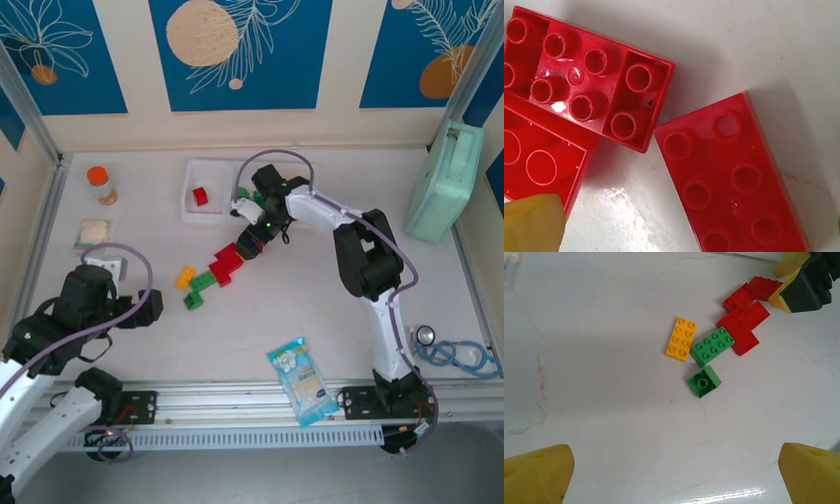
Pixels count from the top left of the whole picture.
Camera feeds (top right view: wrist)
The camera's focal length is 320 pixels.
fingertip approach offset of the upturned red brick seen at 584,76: 0.03 m
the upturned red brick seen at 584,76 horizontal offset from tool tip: 0.04 m to the left
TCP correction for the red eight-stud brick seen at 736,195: 0.01 m to the right, then 0.00 m up
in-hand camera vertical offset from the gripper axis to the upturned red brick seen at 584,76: 0.03 m up
